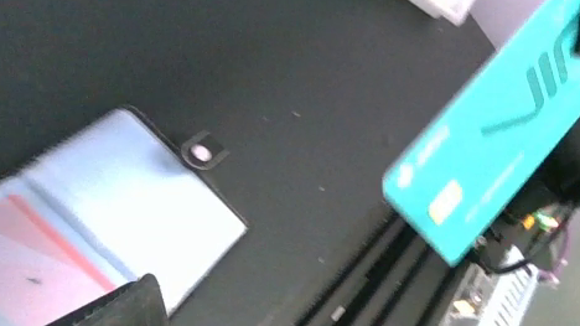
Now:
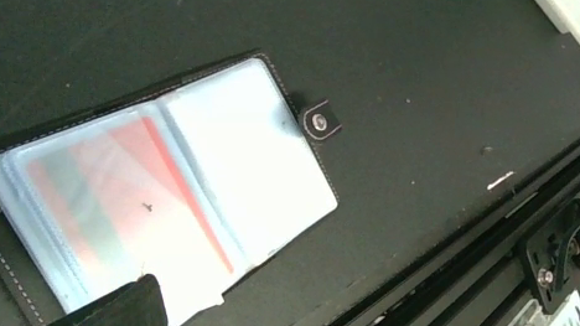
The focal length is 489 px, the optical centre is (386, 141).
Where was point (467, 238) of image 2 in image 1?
[393, 226]
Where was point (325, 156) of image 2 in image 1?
[220, 184]
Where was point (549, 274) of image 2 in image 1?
[482, 238]
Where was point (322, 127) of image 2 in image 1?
[205, 156]
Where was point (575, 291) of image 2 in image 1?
[514, 247]
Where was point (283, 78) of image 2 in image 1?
[156, 122]
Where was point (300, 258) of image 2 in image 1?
[221, 289]
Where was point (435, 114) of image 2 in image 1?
[327, 120]
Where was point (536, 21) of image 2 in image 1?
[406, 13]
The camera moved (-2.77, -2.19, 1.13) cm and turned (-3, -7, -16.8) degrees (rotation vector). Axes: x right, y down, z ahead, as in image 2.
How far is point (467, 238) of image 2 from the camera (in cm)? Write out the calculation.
In image 1: (393, 226)
Lens distortion: small
Corrected for the turn = (393, 226) rotated by (3, 7, 16.8) degrees = (431, 208)
Parallax in x = 431 − 467 = -36 px
Pixels from centre = 431 − 386 = 45 px
Depth = (focal length × move right − pixels from centre × move ahead) ÷ parallax = (489 × (-2.77) − 45 × 1.13) ÷ (-36) = (-1354.53 − 50.85) ÷ (-36) = -1405.38 ÷ (-36) = 39.0 cm
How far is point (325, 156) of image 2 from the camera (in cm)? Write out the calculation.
In image 1: (220, 184)
Lens distortion: small
Corrected for the turn = (220, 184) rotated by (3, 7, 16.8) degrees = (282, 118)
Parallax in x = 282 − 325 = -43 px
Pixels from centre = 282 − 386 = -104 px
Depth = (focal length × move right − pixels from centre × move ahead) ÷ parallax = (489 × (-2.77) − (-104) × 1.13) ÷ (-43) = (-1354.53 − (-117.52)) ÷ (-43) = -1237.01 ÷ (-43) = 28.8 cm
